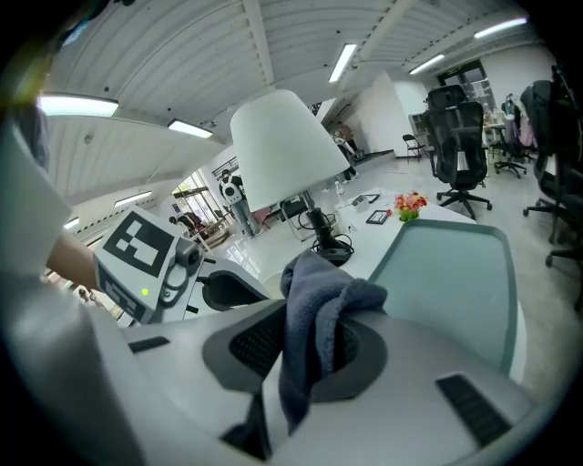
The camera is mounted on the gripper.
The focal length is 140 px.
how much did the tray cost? Can't tell the tray's price from a photo.
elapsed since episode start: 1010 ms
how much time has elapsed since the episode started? 1010 ms have elapsed since the episode started.
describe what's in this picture A fisheye view of a bright office or lab shows gripper fingers holding a dark blue cloth, with a table lamp, a grey-green tray and some flowers on a white table, and black office chairs behind.
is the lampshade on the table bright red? No, the lampshade is white.
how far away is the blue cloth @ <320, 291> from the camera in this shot Somewhere near 3.2 in.
